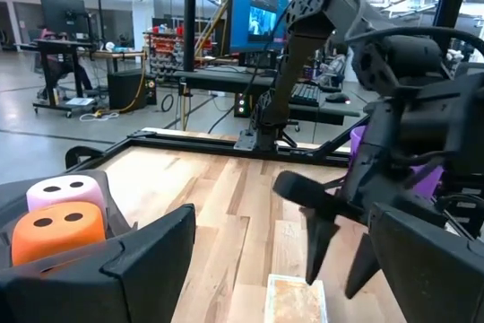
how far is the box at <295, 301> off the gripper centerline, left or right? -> Right: 0.034 m
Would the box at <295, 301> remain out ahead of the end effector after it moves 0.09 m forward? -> Yes
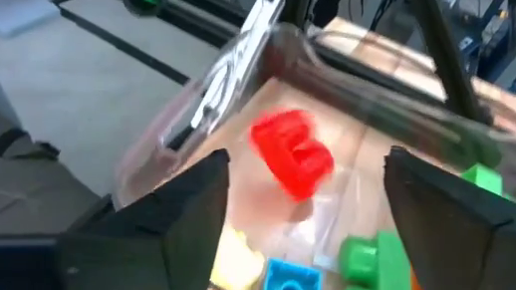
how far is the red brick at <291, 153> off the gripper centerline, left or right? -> Left: 0.003 m
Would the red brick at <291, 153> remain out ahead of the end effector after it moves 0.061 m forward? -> Yes
